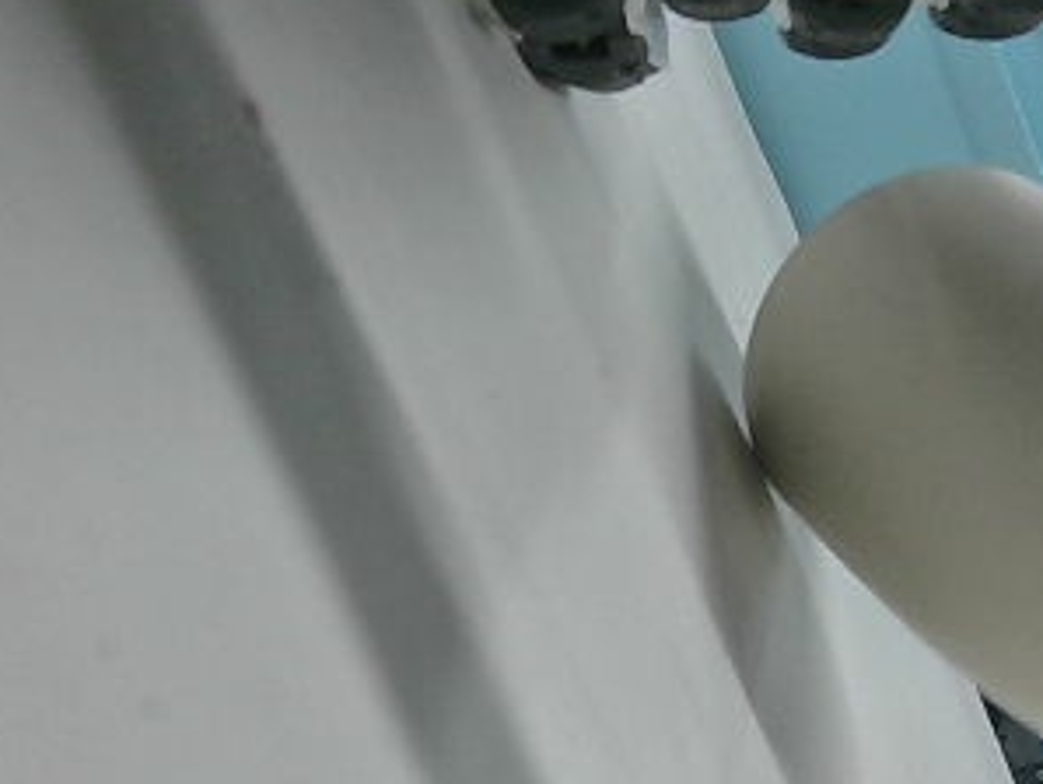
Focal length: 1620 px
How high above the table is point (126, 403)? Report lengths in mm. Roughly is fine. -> roughly 0 mm
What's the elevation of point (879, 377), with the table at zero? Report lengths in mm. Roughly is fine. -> roughly 29 mm
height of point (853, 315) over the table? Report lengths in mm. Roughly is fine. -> roughly 28 mm
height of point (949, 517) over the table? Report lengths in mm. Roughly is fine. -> roughly 33 mm
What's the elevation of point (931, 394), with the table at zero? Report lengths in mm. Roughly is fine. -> roughly 36 mm
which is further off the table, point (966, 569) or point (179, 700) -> point (966, 569)
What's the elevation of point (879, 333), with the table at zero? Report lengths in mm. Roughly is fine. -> roughly 31 mm
